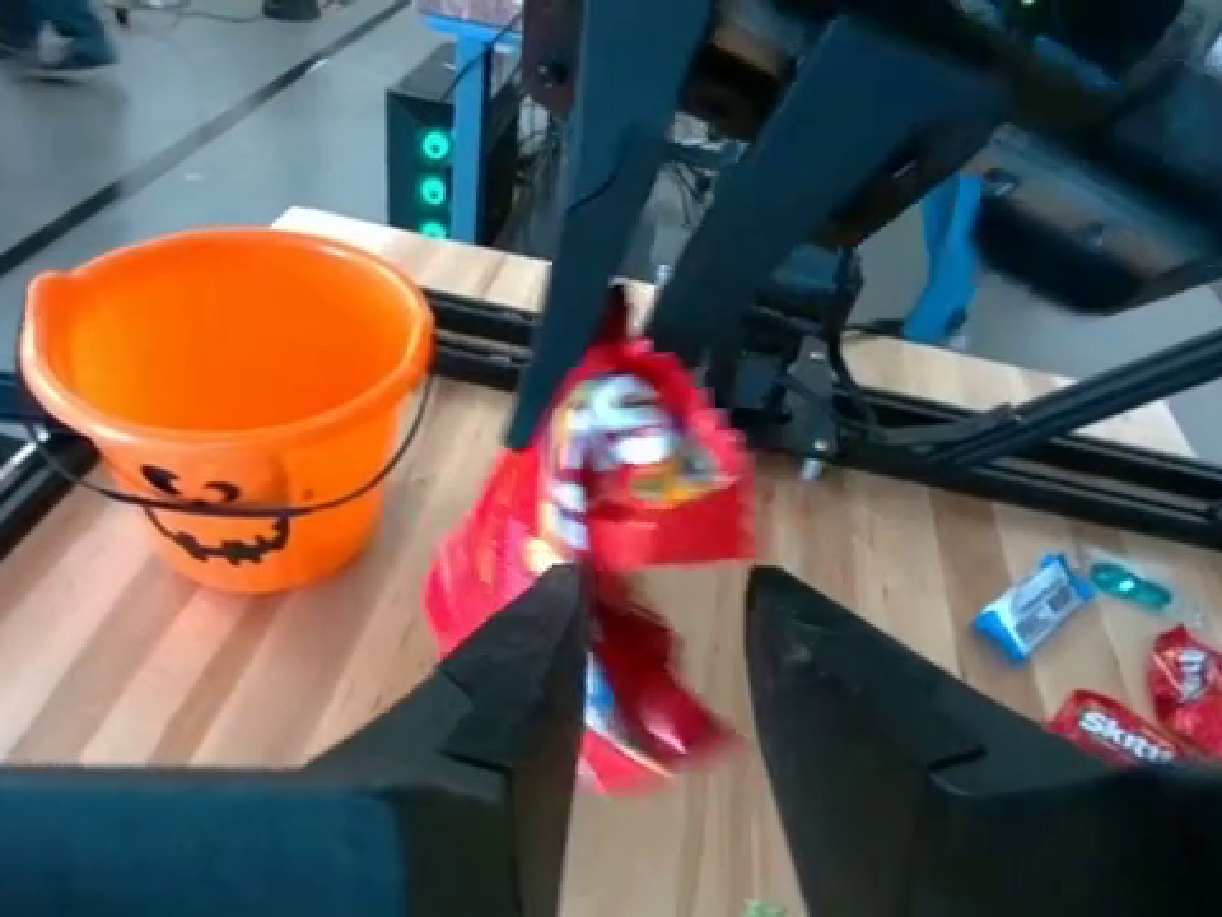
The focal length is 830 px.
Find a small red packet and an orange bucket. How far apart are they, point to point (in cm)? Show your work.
Small red packet: pixel (1098, 724), depth ≈ 42.2 cm
Orange bucket: pixel (227, 345), depth ≈ 44.0 cm
Gap across the image ≈ 49.8 cm
Depth gap = 44.0 − 42.2 = 1.8 cm
Total distance = √(gap across the image² + depth gap²) = √(49.8² + 1.8²) = 49.8 cm
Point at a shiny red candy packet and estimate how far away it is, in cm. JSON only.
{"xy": [1207, 691], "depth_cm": 43.5}
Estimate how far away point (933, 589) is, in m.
0.488
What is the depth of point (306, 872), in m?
0.035
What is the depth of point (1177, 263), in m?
0.143
